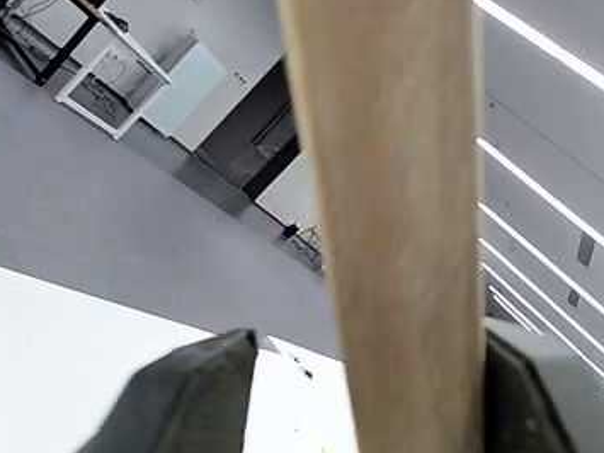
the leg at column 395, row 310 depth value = 2.9 inches
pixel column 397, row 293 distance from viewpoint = 2.9 inches
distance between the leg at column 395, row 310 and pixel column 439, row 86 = 1.2 inches
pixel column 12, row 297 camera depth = 18.0 inches
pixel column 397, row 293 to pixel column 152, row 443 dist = 1.5 inches
